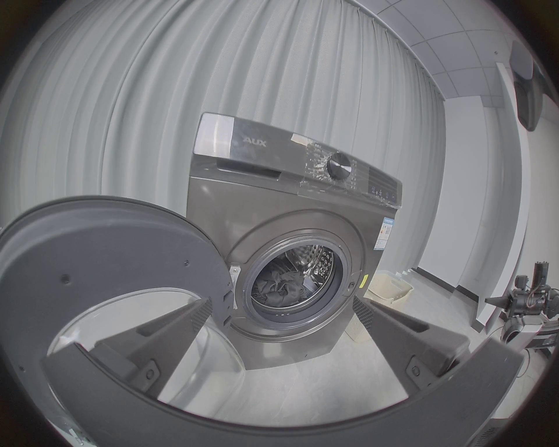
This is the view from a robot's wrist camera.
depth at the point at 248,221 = 30.1 centimeters
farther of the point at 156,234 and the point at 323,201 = The point at 323,201
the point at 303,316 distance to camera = 46.5 centimeters
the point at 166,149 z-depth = 59.4 centimeters
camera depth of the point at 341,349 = 62.8 centimeters
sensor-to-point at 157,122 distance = 54.8 centimeters
